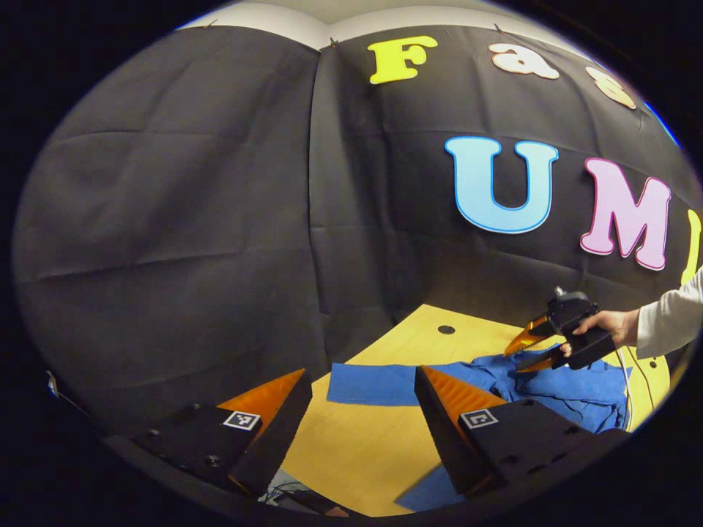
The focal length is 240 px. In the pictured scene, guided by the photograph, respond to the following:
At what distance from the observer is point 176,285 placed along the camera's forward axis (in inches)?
18.44

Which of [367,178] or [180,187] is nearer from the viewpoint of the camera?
[180,187]

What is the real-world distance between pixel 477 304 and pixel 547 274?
9.95 inches

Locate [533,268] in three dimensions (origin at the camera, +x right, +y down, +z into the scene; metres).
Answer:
(0.510, 0.014, 0.513)

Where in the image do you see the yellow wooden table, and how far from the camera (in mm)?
(362, 446), 235 mm

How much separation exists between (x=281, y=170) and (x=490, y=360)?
0.79 m

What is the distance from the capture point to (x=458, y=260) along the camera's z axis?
2.139ft

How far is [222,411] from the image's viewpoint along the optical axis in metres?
0.07

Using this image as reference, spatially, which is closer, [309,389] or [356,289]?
[309,389]

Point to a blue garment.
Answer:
(573,395)

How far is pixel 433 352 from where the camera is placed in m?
0.50

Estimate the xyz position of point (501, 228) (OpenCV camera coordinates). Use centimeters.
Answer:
(40.9, -11.4, 53.8)

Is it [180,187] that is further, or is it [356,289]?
[356,289]

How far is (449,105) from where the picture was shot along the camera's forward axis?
48.4 centimetres

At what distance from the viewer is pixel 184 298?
48.6 cm

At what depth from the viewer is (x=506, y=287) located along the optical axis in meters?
0.58

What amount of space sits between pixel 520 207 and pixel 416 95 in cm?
49.1

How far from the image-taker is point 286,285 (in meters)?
0.69

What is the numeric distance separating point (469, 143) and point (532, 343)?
1.902 feet
